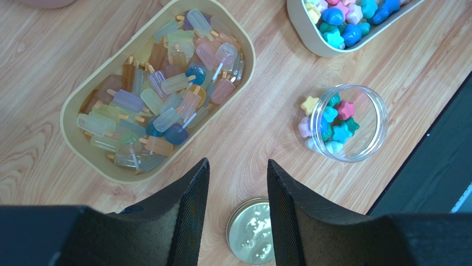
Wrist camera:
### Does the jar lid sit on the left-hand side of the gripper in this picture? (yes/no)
No.

